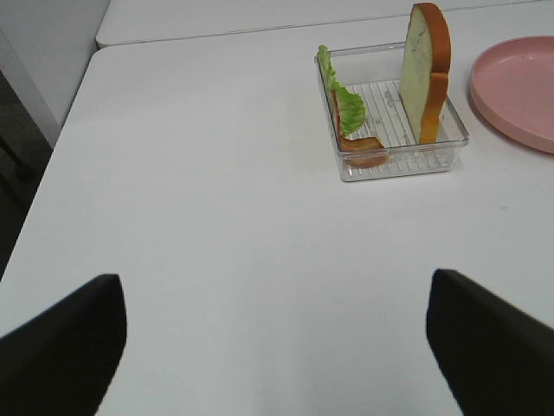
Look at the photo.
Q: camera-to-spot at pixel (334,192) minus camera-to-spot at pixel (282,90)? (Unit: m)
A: Around -0.125 meters
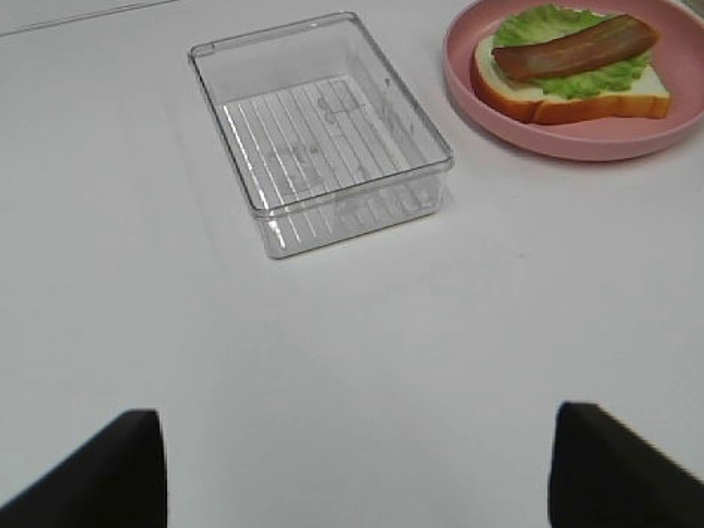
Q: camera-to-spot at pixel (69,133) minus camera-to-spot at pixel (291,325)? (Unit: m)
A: Around 0.123 meters
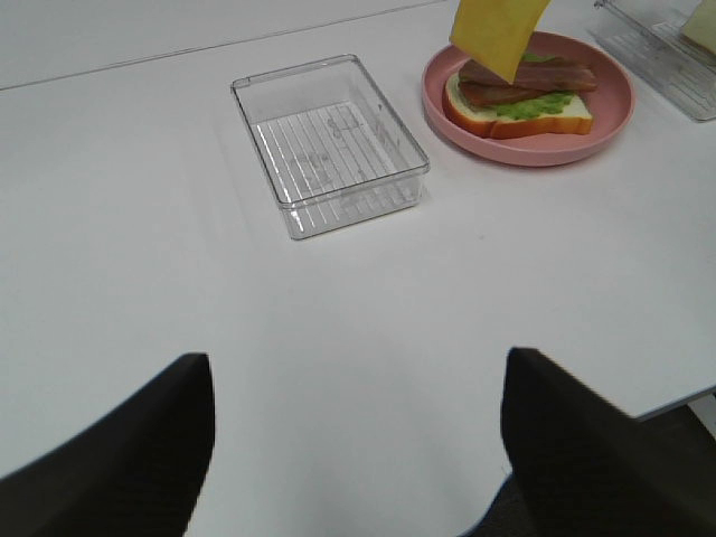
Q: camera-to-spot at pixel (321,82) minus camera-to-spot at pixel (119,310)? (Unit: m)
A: Around 0.145 meters
